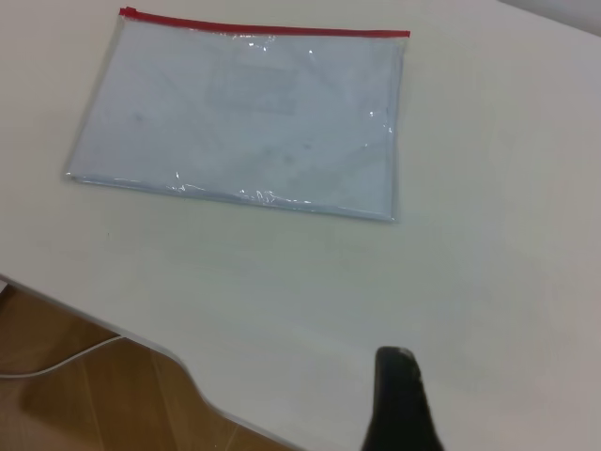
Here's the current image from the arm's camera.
- Not the length, the width: how wide is the bag? Roughly is fine.
- 314 millimetres.
- Give me the range from the camera to the bag. Roughly is fine.
- 589 millimetres.
